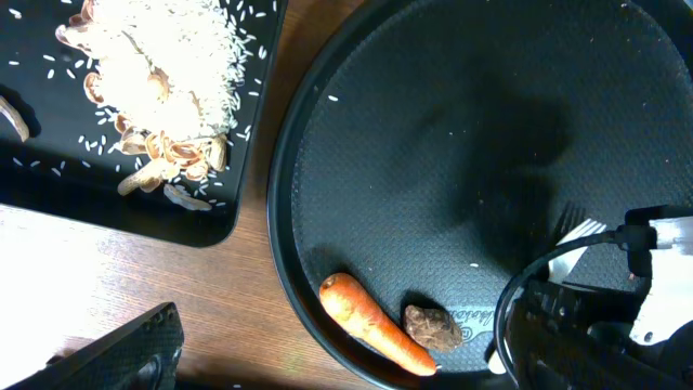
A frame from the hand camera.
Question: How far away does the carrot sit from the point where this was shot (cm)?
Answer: 25.8

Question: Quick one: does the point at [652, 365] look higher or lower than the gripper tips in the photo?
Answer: lower

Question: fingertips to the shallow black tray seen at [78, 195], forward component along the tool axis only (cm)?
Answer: 14.6

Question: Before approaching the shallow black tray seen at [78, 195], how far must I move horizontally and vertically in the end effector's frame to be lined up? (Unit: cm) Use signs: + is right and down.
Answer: (-18.6, 3.4)

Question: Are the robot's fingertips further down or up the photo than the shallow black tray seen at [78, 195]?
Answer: down

